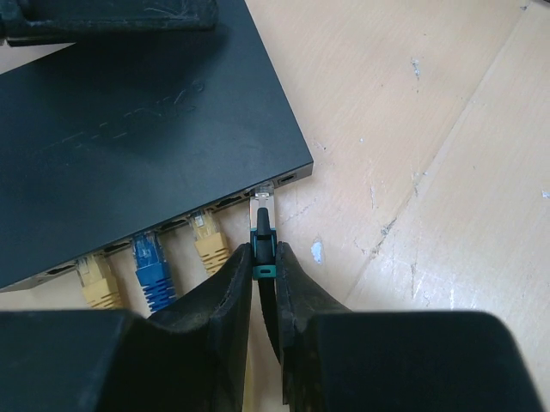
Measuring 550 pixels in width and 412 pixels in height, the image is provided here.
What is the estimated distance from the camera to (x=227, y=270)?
0.358 feet

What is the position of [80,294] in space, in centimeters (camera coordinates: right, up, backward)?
(-10.0, -4.4, -17.1)

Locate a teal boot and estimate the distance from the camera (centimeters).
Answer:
(261, 232), 14.6 centimeters

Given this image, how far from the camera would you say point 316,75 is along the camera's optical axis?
18.0 centimetres

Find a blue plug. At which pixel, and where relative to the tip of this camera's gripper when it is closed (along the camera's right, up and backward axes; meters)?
[151, 264], offset (-0.051, -0.006, -0.004)

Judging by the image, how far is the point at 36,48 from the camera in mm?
193

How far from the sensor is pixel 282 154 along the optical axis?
150 millimetres

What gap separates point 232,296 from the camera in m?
0.089

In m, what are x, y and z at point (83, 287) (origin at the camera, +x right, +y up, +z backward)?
(-0.089, -0.036, -0.155)

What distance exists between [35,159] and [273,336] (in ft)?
0.448

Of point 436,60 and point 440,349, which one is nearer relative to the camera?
point 440,349

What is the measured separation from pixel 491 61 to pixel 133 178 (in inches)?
7.46

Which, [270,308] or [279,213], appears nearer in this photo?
[270,308]

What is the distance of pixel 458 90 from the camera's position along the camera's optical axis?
0.572ft

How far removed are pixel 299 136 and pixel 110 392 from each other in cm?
13.1

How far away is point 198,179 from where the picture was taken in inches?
5.95

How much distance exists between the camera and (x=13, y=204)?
0.154 meters

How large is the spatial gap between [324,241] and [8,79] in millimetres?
174

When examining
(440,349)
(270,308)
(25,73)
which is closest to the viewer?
(440,349)
